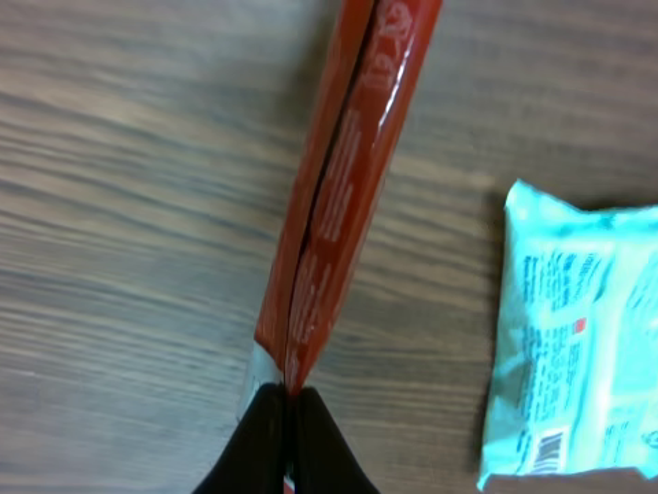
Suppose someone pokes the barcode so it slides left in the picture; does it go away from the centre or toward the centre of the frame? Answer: Toward the centre.
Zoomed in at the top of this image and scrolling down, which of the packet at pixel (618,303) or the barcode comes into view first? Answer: The packet.
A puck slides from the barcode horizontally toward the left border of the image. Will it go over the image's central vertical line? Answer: Yes.
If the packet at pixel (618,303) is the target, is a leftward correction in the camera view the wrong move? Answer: Yes.
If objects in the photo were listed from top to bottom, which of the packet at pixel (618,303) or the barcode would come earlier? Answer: The packet.
